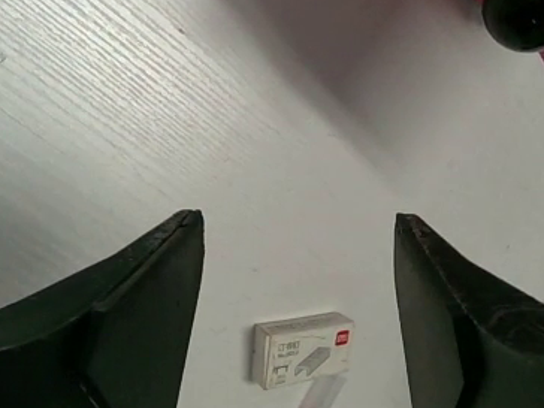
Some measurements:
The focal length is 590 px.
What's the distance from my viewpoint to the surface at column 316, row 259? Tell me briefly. Around 32.7 cm.
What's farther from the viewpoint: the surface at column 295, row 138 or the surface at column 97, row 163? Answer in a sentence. The surface at column 295, row 138 is farther.
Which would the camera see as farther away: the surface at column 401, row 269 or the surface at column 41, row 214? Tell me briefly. Probably the surface at column 41, row 214.
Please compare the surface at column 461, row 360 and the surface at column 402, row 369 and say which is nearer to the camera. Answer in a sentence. That's the surface at column 461, row 360.
